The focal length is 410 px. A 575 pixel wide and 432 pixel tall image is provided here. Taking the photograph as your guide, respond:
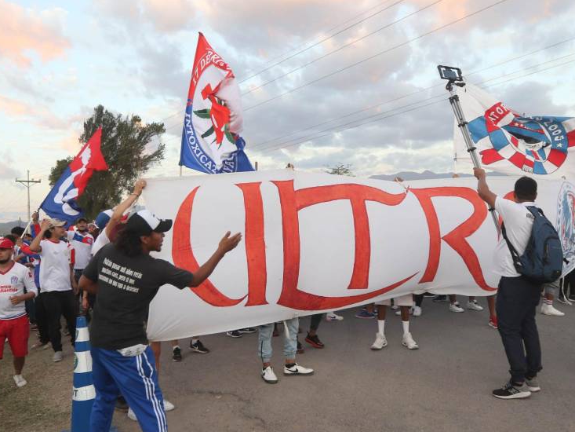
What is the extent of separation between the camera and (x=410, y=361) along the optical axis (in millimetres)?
4973

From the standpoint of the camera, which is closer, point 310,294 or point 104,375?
point 104,375

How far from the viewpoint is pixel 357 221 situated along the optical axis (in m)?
5.37

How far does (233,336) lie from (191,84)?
457cm

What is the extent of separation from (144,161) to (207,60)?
1303 inches

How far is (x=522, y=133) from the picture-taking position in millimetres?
5949

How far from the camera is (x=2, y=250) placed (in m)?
4.73

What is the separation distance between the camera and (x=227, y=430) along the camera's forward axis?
11.6 ft

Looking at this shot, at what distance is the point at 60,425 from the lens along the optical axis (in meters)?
3.79

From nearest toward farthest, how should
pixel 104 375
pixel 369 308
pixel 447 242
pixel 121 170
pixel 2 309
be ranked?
pixel 104 375 → pixel 2 309 → pixel 447 242 → pixel 369 308 → pixel 121 170

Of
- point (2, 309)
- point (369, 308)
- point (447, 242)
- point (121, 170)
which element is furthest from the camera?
point (121, 170)

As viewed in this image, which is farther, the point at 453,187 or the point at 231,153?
the point at 231,153

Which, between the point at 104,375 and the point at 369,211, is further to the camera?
the point at 369,211

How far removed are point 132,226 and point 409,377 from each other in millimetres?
3445

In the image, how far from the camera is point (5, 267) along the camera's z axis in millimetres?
4791

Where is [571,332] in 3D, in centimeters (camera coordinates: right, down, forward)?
(417, 171, 601)

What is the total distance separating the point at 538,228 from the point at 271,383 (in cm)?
312

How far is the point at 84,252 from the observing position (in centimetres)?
717

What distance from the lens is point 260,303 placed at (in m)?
4.69

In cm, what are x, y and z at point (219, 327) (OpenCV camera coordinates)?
(-77, 126, 457)

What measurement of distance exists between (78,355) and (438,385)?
3.52m

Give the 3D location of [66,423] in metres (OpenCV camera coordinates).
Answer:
(-2.09, 1.96, 3.82)

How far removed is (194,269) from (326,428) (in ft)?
6.84
